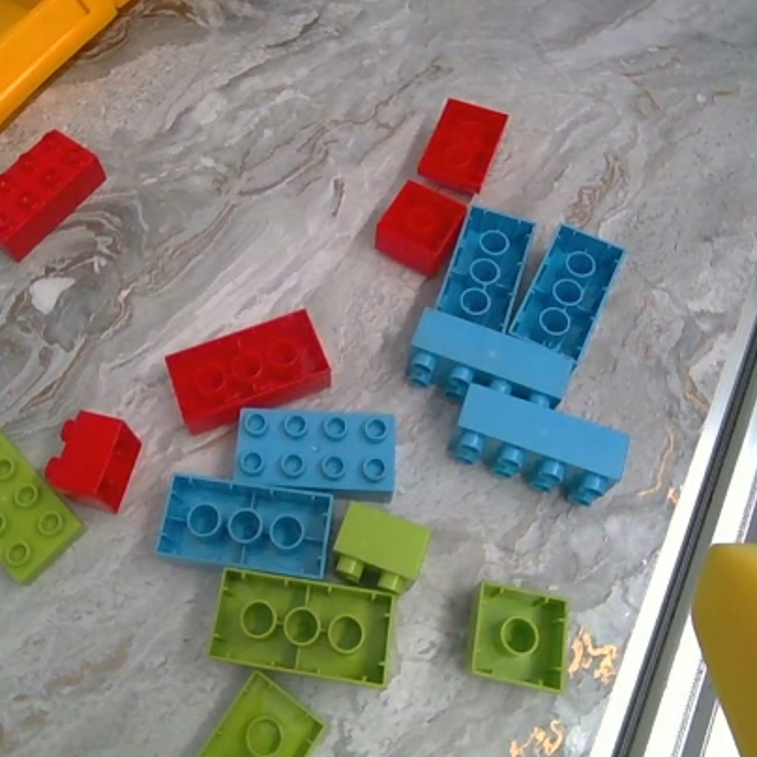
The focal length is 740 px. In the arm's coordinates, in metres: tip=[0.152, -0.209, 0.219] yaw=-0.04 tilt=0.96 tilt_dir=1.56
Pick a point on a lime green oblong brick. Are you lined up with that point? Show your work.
Lime green oblong brick: at (267, 722)
Going straight down, the gripper lands at: (352, 671)
Gap right in the picture ≈ -0.031 m
Gap up in the picture ≈ -0.016 m
Picture right, in the arm's axes = (cos(yaw), sin(yaw)) = (cos(-0.04), sin(-0.04)) = (0.999, -0.040)
Picture up, in the arm's axes = (-sin(yaw), cos(yaw)) = (0.040, 0.999)
Move = gap right × picture right + gap up × picture up = -0.031 × (0.999, -0.040) + (-0.016) × (0.040, 0.999) = (-0.032, -0.015) m
New position = tip + move = (0.152, -0.209) + (-0.032, -0.015) = (0.120, -0.224) m
Length of the move = √((-0.032)² + (-0.015)²) = 0.035 m
Lined up (within 0.02 m)? 0.035 ≥ 0.02, so no
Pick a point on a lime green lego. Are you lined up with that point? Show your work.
Lime green lego: at (21, 519)
Going straight down, the gripper lands at: (352, 671)
Gap right in the picture ≈ -0.132 m
Gap up in the picture ≈ 0.055 m
Picture right, in the arm's axes = (cos(yaw), sin(yaw)) = (cos(-0.04), sin(-0.04)) = (0.999, -0.040)
Picture up, in the arm's axes = (-sin(yaw), cos(yaw)) = (0.040, 0.999)
Move = gap right × picture right + gap up × picture up = -0.132 × (0.999, -0.040) + 0.055 × (0.040, 0.999) = (-0.130, 0.060) m
New position = tip + move = (0.152, -0.209) + (-0.130, 0.060) = (0.022, -0.149) m
Length of the move = √((-0.130)² + 0.060²) = 0.143 m
Lined up (within 0.02 m)? 0.143 ≥ 0.02, so no
